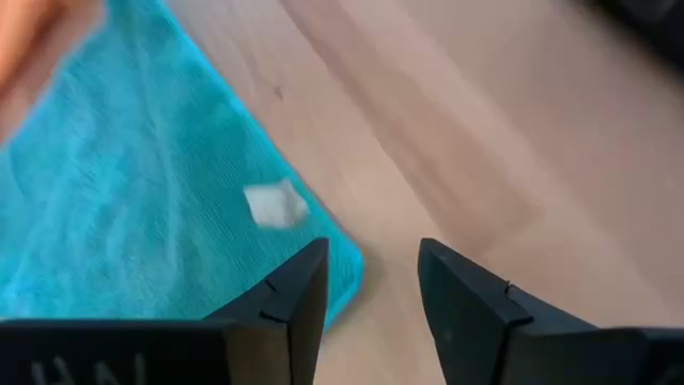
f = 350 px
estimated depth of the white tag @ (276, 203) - 183 mm
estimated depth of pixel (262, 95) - 198 mm
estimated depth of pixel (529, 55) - 140 mm
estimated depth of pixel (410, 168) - 155 mm
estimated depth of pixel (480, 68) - 147 mm
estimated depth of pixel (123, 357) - 35 mm
